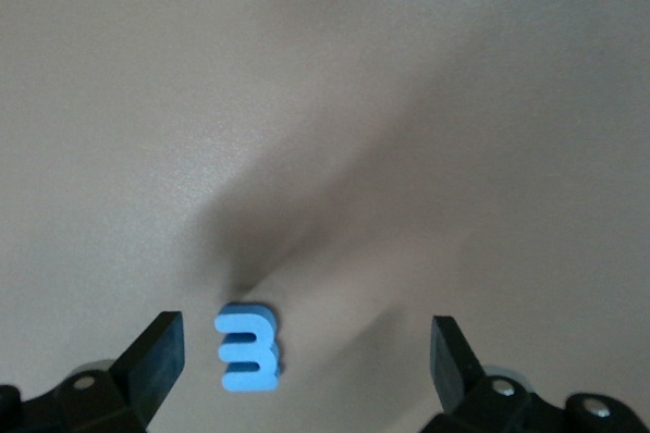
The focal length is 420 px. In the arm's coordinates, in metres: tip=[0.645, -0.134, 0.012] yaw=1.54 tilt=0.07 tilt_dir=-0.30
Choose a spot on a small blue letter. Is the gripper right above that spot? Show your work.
Small blue letter: at (249, 348)
Going straight down, the gripper lands at: (311, 315)
Error right in the picture: about -0.025 m
Error up in the picture: about -0.011 m
Picture right, in the arm's axes = (cos(yaw), sin(yaw)) = (cos(1.54), sin(1.54)) = (0.031, 1.000)
Picture up, in the arm's axes = (-sin(yaw), cos(yaw)) = (-1.000, 0.031)
Move = error right * picture right + error up * picture up = -0.025 * (0.031, 1.000) + (-0.011) * (-1.000, 0.031) = (0.010, -0.025) m
Target = tip + move = (0.645, -0.134) + (0.010, -0.025) = (0.655, -0.159) m
Length of the move = sqrt(0.010^2 + (-0.025)^2) = 0.027 m
Lined up (within 0.02 m)? 0.027 >= 0.02, so no
